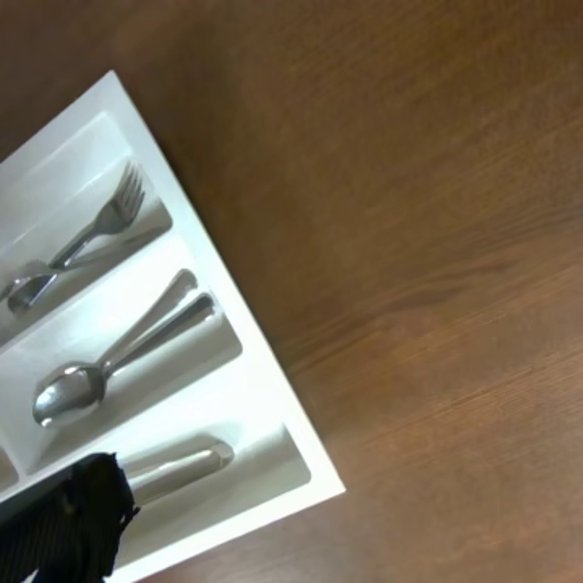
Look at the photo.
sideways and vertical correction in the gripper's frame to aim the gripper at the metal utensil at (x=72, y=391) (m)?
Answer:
It's 0.255 m to the left and 0.191 m down.
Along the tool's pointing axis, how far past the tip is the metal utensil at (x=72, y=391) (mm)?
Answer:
That'd be 293 mm.
